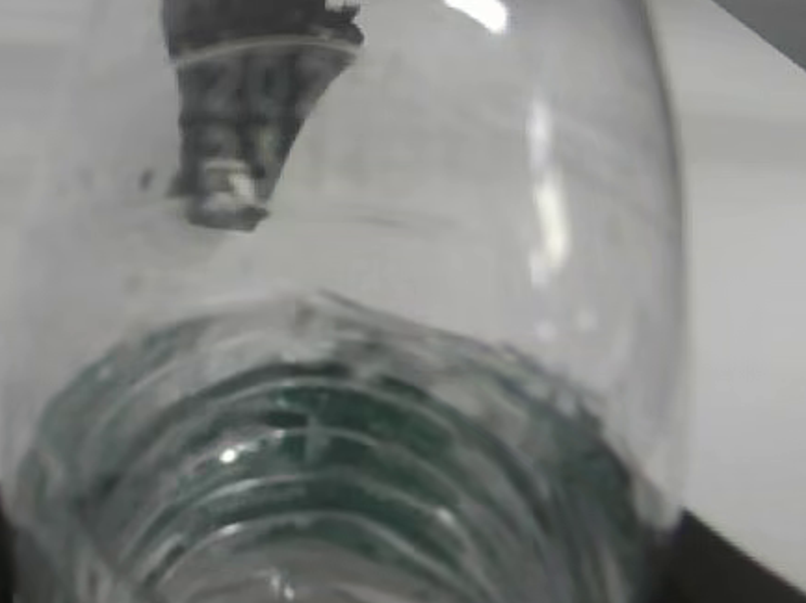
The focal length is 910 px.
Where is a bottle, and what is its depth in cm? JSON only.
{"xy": [272, 284], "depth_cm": 28.0}
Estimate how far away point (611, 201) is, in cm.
34.4
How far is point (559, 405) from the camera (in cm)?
24.8
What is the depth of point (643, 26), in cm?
50.7
